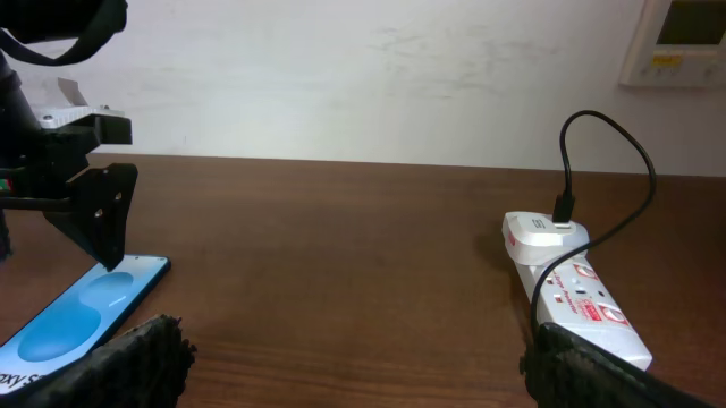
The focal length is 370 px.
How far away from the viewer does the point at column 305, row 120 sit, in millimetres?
It's roughly 606 mm from the lens.
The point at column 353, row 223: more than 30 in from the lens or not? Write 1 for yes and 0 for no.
0
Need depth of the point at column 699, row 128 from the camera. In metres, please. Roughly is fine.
Its depth is about 0.56 m.
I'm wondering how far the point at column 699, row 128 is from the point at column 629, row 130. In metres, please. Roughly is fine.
Roughly 0.10 m in a straight line.
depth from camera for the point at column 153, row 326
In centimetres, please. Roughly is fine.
The camera is 8 cm from the point at column 153, row 326.
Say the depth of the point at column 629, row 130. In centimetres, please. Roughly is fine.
About 57 cm.
